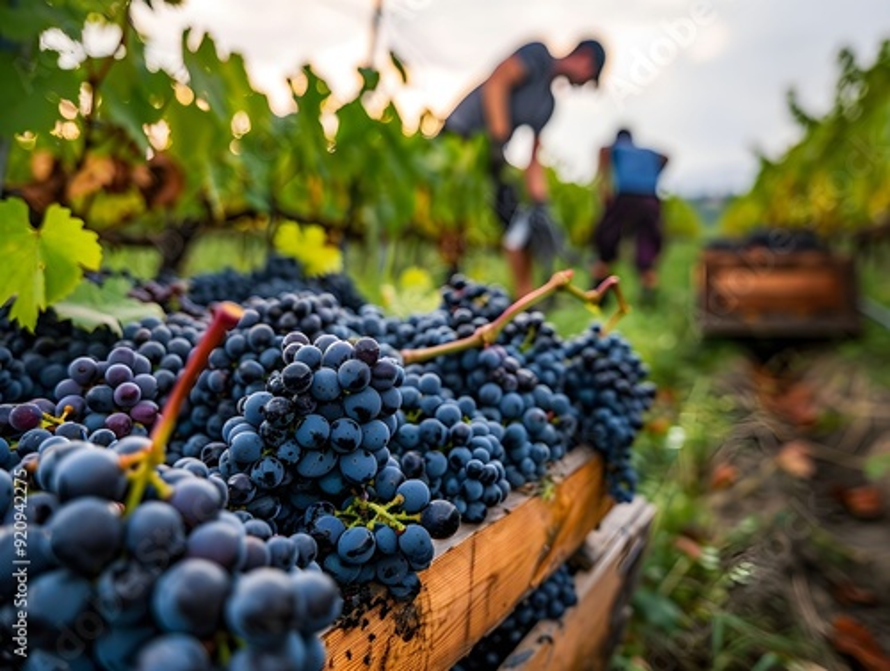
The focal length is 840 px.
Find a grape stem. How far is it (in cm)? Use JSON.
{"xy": [520, 307], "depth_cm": 56.1}
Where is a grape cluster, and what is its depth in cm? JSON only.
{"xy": [333, 463], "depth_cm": 44.1}
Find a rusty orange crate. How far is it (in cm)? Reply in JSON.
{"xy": [776, 294], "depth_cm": 229.0}
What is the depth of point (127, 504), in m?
0.338
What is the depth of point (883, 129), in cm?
227.1
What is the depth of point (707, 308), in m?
2.298
